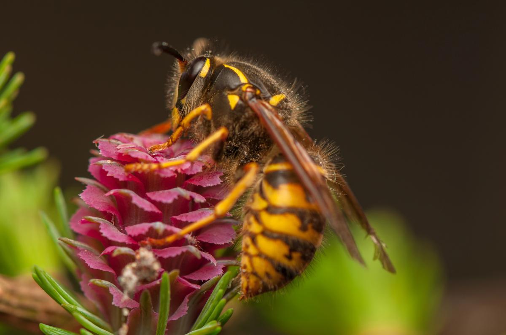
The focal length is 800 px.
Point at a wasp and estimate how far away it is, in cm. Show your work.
Position in the image: (258, 164)
Edge pixels: (165, 43), (392, 271)
Apparent size = sqrt((392 - 165)**2 + (271 - 43)**2) = 322 px
Real size ~ 2.1 cm
Depth = focal length * real size / apparent size = 800 * 2.1 / 322 = 5.2 cm
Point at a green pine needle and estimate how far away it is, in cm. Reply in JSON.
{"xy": [55, 241], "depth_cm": 4.9}
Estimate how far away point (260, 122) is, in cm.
5.4
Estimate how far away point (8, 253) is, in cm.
6.0
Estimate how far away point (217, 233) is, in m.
0.048
